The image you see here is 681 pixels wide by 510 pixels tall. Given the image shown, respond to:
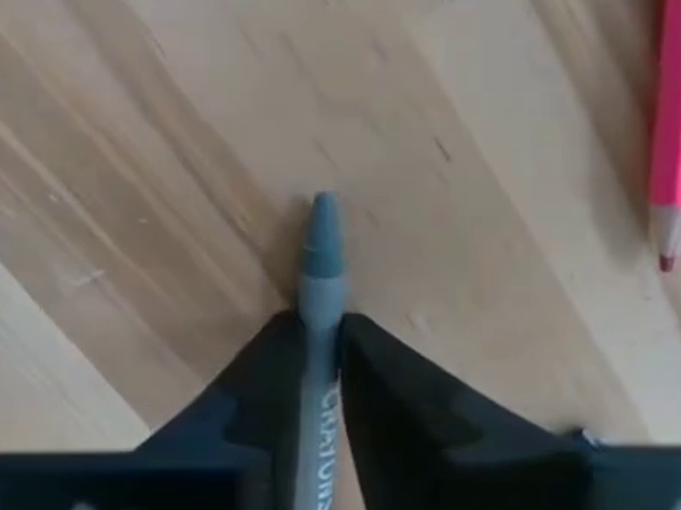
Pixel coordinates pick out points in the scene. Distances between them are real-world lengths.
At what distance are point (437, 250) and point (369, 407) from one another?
28 millimetres

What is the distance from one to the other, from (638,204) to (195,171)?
0.232 ft

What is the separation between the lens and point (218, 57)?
0.085 metres

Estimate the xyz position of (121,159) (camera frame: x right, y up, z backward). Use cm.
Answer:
(-3.7, 1.6, -9.1)

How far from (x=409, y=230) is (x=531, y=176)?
0.81 inches

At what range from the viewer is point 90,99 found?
0.087m

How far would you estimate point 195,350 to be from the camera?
105 millimetres

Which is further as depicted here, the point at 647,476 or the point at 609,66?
the point at 609,66

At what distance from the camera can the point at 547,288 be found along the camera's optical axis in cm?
9.8

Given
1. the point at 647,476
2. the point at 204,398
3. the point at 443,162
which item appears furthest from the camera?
the point at 443,162

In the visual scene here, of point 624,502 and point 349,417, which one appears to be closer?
point 624,502

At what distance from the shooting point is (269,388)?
0.073m

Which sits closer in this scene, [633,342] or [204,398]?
[204,398]

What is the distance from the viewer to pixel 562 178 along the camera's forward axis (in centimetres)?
9.1

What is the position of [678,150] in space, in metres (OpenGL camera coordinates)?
(0.049, 0.015, -0.087)

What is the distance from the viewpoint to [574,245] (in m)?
0.095

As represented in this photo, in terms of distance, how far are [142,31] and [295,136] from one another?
2.9 centimetres

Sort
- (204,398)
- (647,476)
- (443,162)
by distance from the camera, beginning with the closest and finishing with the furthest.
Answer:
(647,476) → (204,398) → (443,162)

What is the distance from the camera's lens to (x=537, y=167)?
91mm

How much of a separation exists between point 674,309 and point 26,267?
114 mm

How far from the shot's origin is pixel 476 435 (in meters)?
0.064

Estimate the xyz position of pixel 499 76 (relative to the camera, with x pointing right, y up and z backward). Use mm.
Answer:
(23, 27, -86)

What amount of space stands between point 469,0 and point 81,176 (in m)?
0.068
